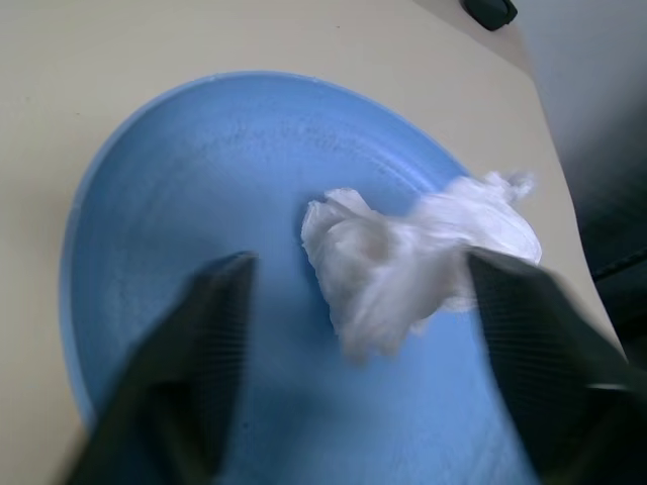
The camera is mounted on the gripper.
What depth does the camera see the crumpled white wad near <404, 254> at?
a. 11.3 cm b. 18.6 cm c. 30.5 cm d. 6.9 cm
a
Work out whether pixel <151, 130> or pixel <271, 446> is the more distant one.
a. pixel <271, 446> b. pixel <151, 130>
b
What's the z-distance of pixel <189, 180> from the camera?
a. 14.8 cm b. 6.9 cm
a
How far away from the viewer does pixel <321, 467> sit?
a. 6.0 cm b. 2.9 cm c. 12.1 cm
c
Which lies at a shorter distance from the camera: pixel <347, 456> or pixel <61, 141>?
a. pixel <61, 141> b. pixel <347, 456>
b
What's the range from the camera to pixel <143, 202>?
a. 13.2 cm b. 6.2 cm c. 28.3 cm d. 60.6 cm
a
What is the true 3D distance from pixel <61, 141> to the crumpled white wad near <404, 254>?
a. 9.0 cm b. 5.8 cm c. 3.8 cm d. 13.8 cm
d
